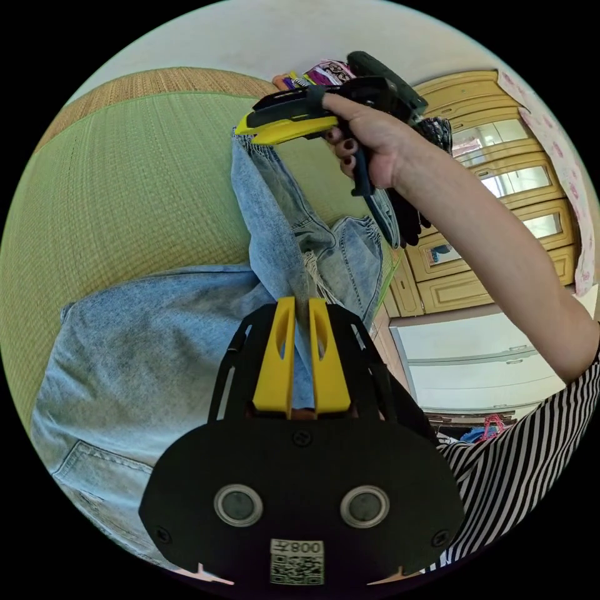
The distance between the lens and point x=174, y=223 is 15.8 cm.
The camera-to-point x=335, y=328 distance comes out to 9.5 cm.
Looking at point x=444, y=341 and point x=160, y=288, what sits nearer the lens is point x=160, y=288.
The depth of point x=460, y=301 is 124.8 cm.
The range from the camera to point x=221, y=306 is 16.6 cm.
